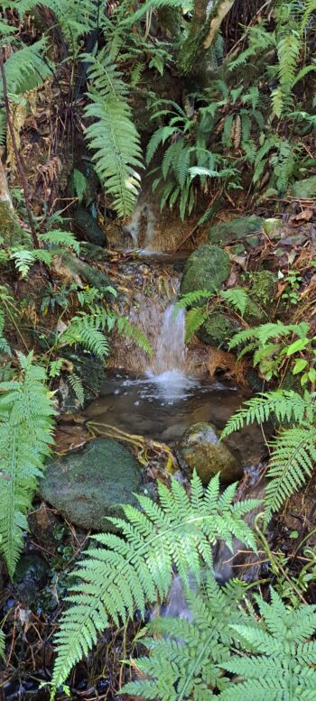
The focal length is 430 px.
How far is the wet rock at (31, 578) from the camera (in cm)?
248.0
